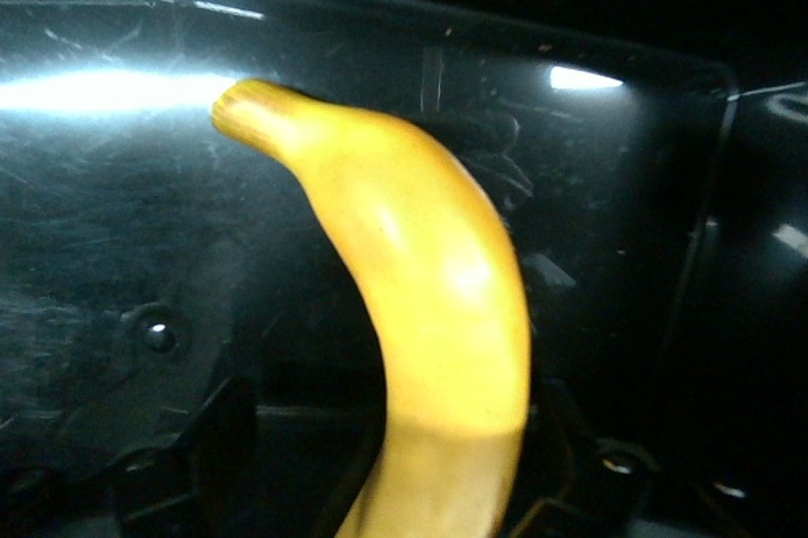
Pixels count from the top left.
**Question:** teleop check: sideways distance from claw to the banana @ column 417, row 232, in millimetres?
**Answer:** 8 mm to the right.

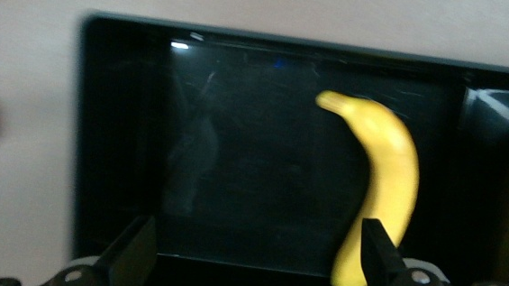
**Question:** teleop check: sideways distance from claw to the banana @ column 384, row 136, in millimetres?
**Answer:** 97 mm to the right.

